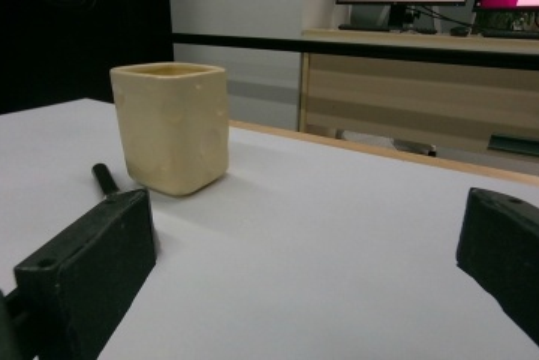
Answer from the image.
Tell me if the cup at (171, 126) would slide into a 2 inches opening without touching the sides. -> no
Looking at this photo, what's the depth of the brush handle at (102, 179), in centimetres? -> 30.5 centimetres
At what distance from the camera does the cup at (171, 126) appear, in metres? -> 0.265 metres
